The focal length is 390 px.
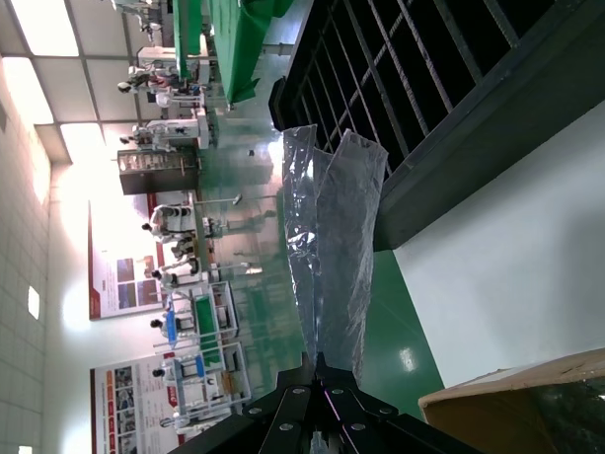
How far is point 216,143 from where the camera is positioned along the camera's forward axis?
6196mm

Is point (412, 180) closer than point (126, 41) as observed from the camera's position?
Yes

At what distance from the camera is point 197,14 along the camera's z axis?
12.976ft

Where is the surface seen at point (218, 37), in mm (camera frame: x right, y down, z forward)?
(-433, -982, 1976)

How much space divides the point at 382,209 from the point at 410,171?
9.1cm

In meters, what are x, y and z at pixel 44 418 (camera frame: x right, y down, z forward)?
(-4.065, 3.030, 6.035)

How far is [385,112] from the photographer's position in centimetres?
48.1

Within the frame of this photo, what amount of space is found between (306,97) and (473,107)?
395 millimetres

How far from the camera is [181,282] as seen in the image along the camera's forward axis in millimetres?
6533

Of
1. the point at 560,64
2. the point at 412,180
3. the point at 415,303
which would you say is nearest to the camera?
the point at 560,64

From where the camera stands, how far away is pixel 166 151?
22.502 ft

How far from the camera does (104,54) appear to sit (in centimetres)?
608.3

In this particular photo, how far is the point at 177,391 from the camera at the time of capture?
6166 mm

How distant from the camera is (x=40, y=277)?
6459 mm

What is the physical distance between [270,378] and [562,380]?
4.991 meters

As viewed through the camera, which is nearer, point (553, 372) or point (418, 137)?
point (553, 372)

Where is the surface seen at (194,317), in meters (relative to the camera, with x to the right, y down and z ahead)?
(-1.778, 1.492, 6.396)

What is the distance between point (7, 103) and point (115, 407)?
5.135 m

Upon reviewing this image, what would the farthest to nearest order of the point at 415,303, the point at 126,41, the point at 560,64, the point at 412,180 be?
the point at 126,41 > the point at 415,303 > the point at 412,180 > the point at 560,64

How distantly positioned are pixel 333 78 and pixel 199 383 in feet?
21.440

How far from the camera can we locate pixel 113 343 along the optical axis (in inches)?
256.50

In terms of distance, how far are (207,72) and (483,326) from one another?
5213 mm

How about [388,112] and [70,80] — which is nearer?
[388,112]
